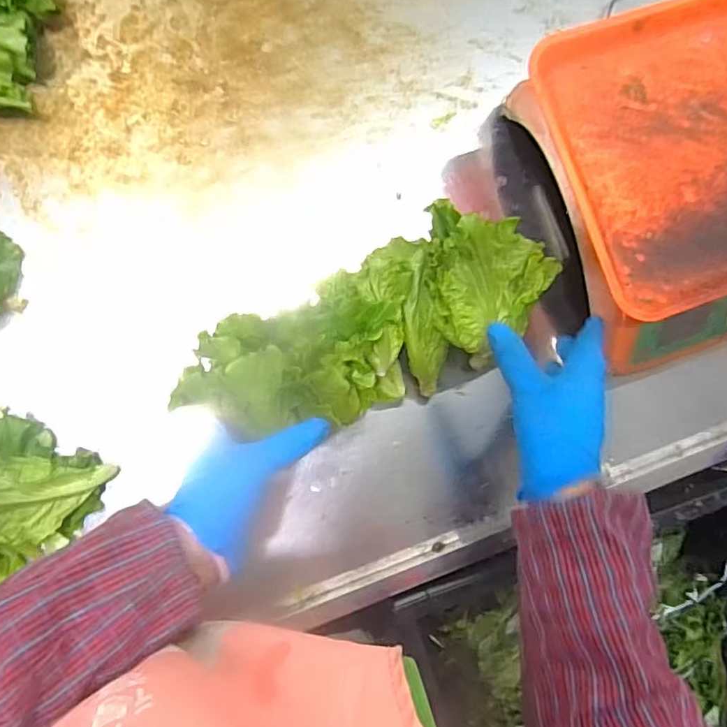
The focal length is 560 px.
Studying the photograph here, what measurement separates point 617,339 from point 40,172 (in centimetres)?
53.7

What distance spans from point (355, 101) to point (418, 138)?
0.230ft

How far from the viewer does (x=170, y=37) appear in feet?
1.726

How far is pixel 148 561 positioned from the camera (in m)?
0.315

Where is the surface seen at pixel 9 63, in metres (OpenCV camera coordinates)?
(-0.301, -0.254, 0.472)

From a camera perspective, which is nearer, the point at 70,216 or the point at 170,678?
the point at 170,678

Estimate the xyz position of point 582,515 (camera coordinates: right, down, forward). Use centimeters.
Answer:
(14.1, 9.8, 36.1)

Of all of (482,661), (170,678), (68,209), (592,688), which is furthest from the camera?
(482,661)

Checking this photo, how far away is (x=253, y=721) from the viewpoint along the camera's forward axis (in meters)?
0.236

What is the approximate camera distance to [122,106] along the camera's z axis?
0.514m

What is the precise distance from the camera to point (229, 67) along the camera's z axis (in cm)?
53.2

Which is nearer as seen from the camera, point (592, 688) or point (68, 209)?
point (592, 688)

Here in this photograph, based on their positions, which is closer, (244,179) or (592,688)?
(592,688)

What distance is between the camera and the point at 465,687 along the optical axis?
60.0 centimetres

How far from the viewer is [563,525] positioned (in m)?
0.365

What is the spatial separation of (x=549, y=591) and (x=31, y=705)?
301mm

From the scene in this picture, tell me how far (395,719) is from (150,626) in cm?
15.2

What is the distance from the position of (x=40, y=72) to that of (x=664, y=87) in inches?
21.19

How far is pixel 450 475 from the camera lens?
26.07 inches

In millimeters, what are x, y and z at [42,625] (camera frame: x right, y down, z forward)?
(-164, 134, 275)

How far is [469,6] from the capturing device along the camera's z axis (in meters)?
0.569

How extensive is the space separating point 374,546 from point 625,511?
35.6 cm

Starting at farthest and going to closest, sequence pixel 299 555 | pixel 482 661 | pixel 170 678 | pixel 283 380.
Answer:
pixel 299 555
pixel 482 661
pixel 283 380
pixel 170 678
